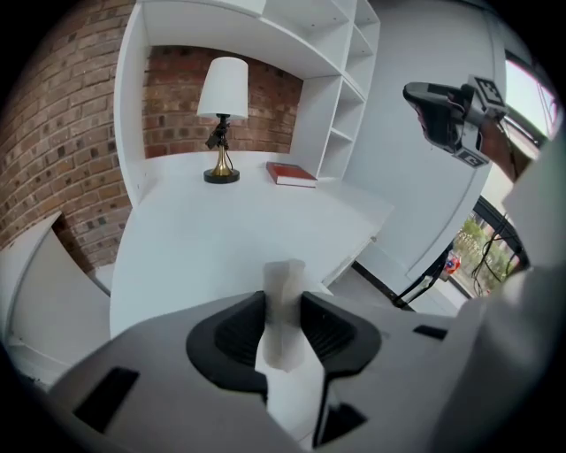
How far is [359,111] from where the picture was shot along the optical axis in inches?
21.93

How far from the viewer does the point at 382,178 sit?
843mm

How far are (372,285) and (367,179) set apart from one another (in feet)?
3.086

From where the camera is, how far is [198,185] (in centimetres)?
38.2

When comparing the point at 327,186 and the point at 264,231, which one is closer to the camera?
the point at 264,231

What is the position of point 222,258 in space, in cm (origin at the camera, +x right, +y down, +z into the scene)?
(-9.3, 5.2, 19.5)

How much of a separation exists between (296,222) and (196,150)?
1.852ft

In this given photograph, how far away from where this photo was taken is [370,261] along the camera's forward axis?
104.4cm

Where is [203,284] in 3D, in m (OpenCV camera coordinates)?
(-0.105, 0.080, 0.157)

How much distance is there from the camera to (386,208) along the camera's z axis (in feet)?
1.817

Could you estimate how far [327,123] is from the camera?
49.2 centimetres

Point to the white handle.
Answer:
(283, 302)

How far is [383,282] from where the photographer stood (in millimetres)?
964

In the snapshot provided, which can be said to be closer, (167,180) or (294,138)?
(167,180)

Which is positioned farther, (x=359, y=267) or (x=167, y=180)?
(x=359, y=267)

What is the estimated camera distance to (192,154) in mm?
436

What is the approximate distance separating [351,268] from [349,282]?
0.168 metres

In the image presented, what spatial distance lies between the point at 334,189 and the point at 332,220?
29.1 centimetres
